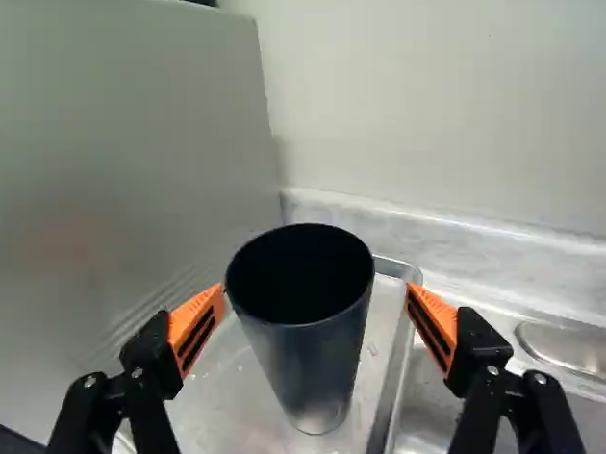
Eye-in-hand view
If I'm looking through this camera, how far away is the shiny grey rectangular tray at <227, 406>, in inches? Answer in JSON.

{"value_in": 8.5}

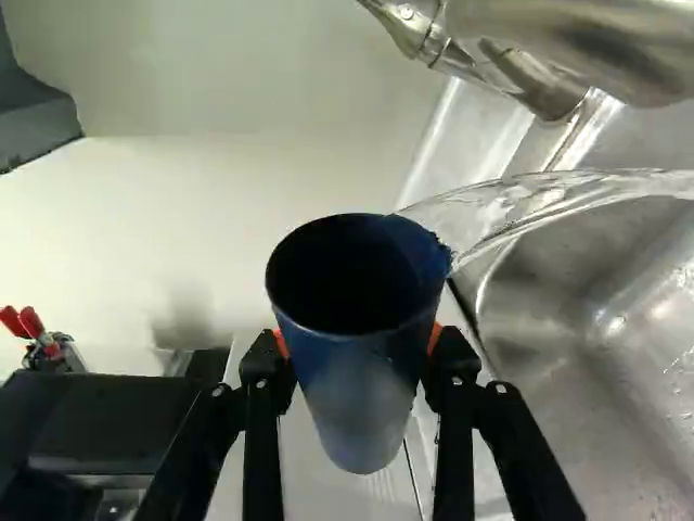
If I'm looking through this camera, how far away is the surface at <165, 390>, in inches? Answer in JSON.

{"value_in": 16.0}

